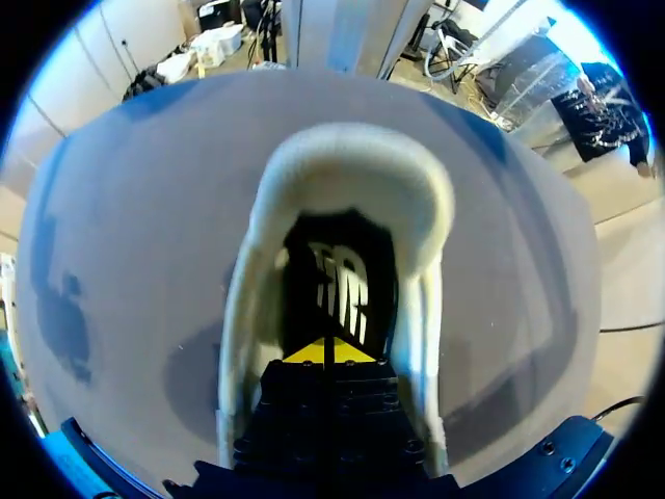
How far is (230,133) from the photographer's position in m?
0.17

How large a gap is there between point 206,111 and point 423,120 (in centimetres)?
23.7

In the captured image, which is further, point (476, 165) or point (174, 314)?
point (476, 165)

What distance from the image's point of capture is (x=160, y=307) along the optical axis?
13.3cm

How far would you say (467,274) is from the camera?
168 mm

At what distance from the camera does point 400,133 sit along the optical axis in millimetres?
187

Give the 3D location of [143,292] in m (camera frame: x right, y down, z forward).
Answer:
(-0.156, 0.032, 0.132)

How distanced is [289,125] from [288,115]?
0.01 metres

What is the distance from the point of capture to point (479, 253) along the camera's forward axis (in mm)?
174

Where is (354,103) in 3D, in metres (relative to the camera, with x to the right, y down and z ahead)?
(0.025, -0.157, 0.189)

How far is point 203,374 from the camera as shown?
128mm

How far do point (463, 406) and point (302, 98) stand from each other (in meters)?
0.35

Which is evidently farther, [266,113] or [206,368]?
[266,113]

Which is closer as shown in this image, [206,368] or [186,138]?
[206,368]

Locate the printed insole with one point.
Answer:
(339, 286)

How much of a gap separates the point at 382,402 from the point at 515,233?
0.801 ft

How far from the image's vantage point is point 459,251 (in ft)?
0.56

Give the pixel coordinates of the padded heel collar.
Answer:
[353, 166]

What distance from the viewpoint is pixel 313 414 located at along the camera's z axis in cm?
6.1
